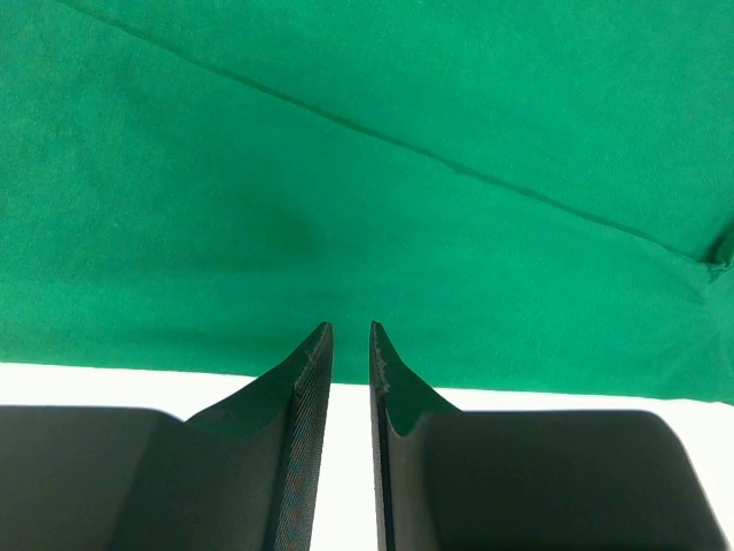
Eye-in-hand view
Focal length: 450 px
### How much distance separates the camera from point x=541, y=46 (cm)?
Around 18.5 centimeters.

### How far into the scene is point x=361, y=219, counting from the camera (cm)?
Around 18.4 centimeters.

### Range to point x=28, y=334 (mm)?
Around 153 millimeters.

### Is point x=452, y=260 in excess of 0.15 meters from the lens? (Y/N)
Y.

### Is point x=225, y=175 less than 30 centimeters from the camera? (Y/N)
Y.

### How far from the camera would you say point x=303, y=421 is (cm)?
Around 8.3 centimeters.

